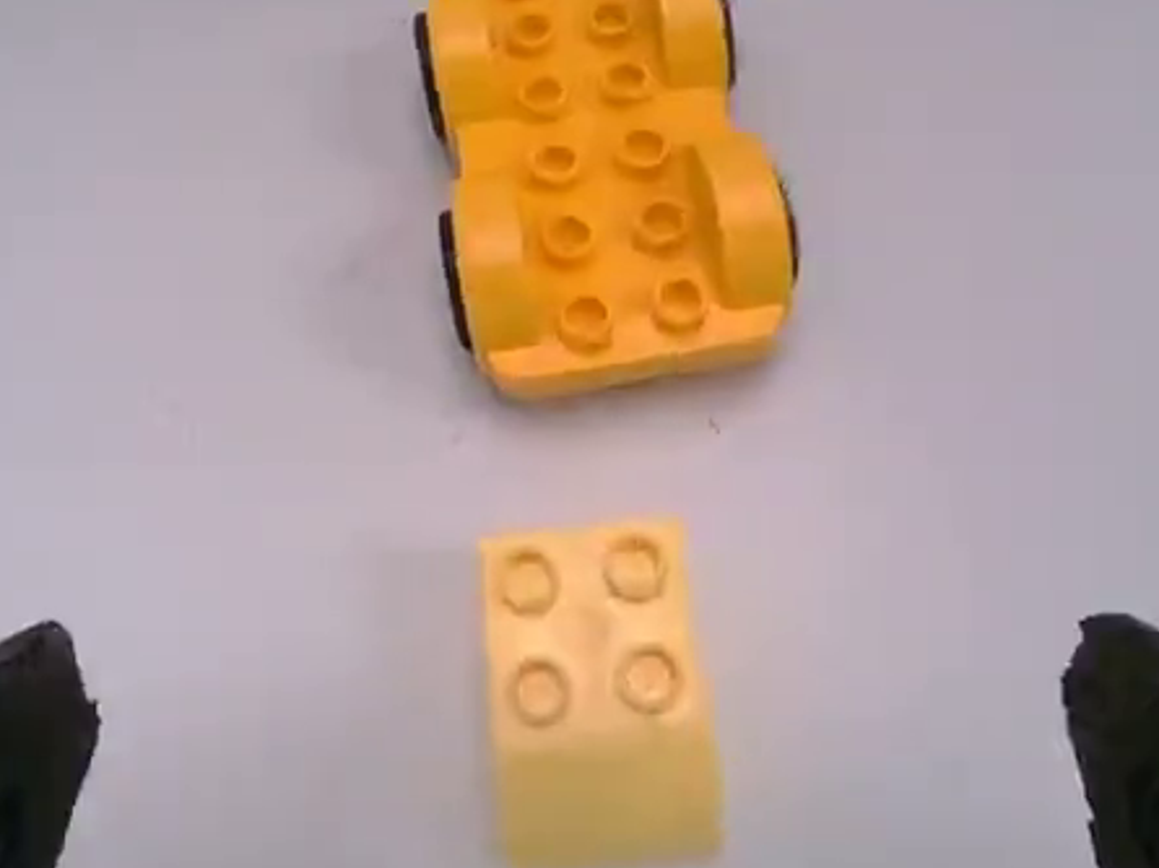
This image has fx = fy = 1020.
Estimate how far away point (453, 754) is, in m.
0.16
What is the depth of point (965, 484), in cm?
17.9
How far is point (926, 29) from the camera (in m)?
0.22
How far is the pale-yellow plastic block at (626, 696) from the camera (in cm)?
14.6
